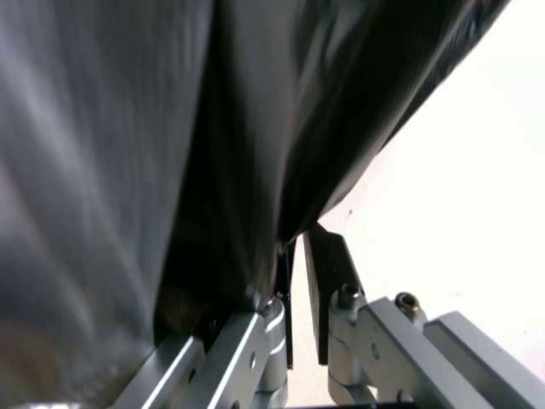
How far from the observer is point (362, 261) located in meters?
0.344

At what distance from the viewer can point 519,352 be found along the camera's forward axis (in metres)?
0.323

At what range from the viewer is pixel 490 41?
0.338 metres

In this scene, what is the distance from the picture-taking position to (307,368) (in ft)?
1.126

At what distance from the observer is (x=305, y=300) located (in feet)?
1.165
